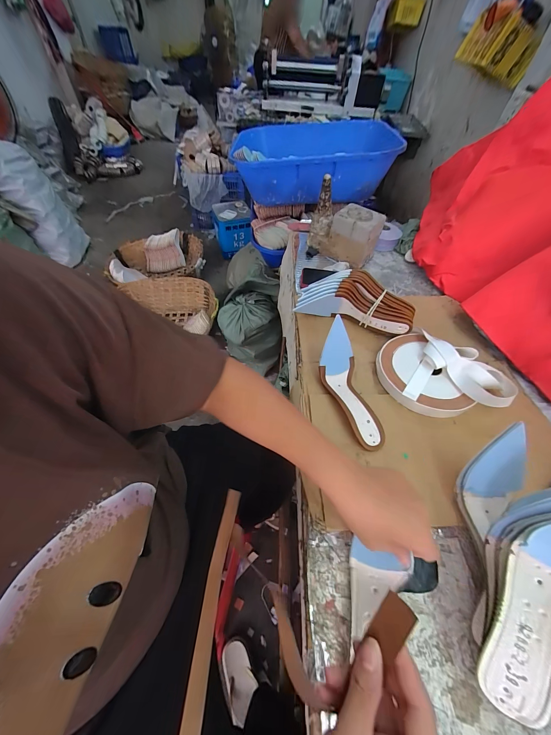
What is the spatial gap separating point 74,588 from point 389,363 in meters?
0.521

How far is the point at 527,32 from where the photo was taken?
0.790 meters

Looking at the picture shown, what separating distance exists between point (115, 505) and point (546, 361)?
2.312ft

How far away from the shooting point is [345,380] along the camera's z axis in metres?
0.506

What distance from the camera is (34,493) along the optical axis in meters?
0.183

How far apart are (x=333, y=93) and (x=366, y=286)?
174.1cm

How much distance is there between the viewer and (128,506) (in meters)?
0.240

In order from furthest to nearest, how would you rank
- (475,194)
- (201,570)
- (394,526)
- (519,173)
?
(475,194) > (519,173) > (201,570) > (394,526)

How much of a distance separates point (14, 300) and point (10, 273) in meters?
0.020

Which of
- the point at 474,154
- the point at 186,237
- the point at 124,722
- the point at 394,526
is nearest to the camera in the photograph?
the point at 394,526

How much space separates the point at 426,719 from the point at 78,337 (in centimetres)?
36.7

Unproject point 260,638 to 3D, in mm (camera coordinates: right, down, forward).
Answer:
(-46, 843, 811)

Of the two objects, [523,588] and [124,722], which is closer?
[523,588]

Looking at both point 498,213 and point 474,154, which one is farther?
point 474,154

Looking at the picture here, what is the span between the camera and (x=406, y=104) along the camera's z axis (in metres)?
1.563

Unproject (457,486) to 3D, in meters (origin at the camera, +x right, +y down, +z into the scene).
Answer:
(0.261, 0.171, 0.374)

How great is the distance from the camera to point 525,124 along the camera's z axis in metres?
0.541

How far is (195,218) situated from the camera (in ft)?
7.679

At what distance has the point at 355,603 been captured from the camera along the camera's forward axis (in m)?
0.322

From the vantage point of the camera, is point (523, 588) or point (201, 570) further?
point (201, 570)

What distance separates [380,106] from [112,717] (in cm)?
253.1

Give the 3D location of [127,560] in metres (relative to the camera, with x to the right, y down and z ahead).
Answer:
(-0.131, 0.171, 0.231)

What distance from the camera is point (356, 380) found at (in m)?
0.516
